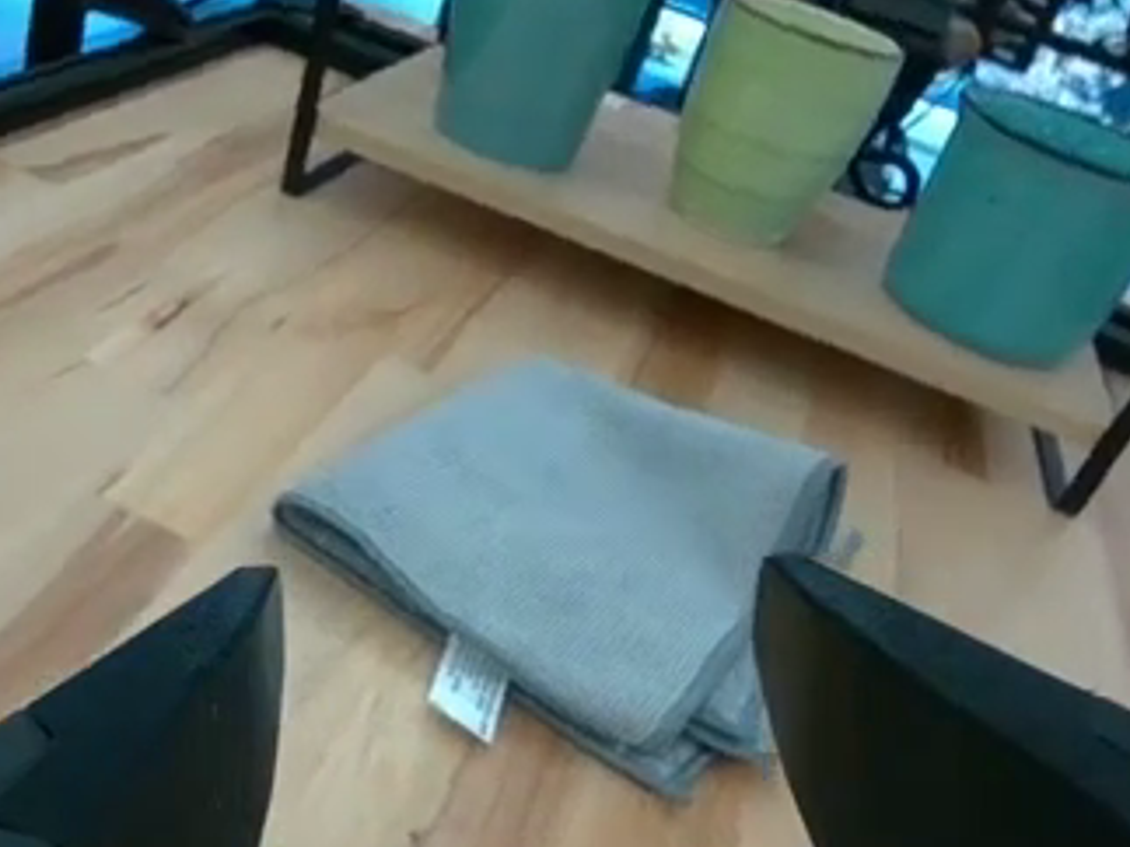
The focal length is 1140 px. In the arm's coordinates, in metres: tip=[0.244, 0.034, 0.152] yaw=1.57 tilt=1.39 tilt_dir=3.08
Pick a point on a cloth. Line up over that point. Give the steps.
Cloth: at (582, 561)
Going straight down, the gripper lands: below the image
Error right in the image ≈ 0.088 m
Error up in the image ≈ 0.206 m
Image right, in the arm's axes = (cos(yaw), sin(yaw)) = (cos(1.57), sin(1.57)) = (0.001, 1.000)
Image up, in the arm's axes = (-sin(yaw), cos(yaw)) = (-1.000, 0.001)
Move = error right × image right + error up × image up = 0.088 × (0.001, 1.000) + 0.206 × (-1.000, 0.001) = (-0.206, 0.088) m
Goal = tip + move = (0.244, 0.034) + (-0.206, 0.088) = (0.038, 0.122) m
Distance to move = √((-0.206)² + 0.088²) = 0.224 m
Lined up before moving (within 0.02 m)? 0.224 ≥ 0.02, so no
